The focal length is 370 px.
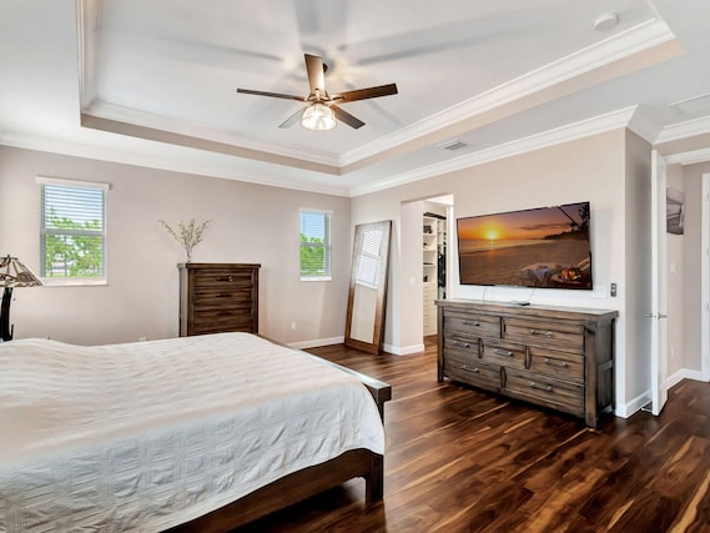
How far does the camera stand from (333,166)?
5.51 meters

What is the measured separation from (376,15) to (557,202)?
2.53 meters

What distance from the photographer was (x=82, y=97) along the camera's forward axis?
3.35 m

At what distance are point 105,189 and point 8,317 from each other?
2.03 metres

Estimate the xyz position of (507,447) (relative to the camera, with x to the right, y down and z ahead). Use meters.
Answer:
(1.14, 1.36, 2.83)

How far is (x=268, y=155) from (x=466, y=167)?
2.52m

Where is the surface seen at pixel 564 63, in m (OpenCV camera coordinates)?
(1.64, -1.60, 2.96)

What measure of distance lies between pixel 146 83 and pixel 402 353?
462 centimetres

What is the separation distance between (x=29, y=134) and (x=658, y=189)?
627 cm

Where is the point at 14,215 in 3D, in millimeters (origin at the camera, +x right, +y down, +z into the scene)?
(-3683, -553, 3998)

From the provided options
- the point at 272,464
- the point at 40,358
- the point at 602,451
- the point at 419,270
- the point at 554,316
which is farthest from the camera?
the point at 419,270

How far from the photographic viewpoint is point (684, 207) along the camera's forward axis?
4.62 m

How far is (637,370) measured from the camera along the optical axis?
358 cm

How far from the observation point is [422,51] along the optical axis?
2.85 m

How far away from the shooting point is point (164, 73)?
10.2 ft

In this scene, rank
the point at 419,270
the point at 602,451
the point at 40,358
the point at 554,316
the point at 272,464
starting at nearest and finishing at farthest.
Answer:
the point at 272,464, the point at 40,358, the point at 602,451, the point at 554,316, the point at 419,270

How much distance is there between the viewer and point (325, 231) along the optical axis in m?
6.47

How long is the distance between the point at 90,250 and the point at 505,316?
15.7 feet

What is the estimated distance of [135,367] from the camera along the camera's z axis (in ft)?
7.83

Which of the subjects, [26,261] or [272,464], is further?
[26,261]

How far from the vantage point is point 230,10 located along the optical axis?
7.86 ft

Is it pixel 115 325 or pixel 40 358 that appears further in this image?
pixel 115 325

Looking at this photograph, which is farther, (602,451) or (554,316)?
(554,316)
